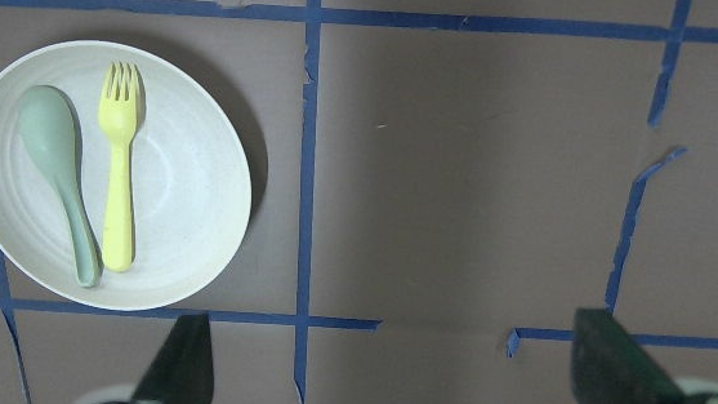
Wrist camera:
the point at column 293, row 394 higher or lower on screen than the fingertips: lower
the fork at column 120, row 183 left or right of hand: left
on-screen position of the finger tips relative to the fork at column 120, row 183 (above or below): below
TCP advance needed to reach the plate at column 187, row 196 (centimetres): 28
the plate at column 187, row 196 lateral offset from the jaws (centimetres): 14 left
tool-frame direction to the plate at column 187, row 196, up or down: down
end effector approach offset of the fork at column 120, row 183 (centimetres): 27
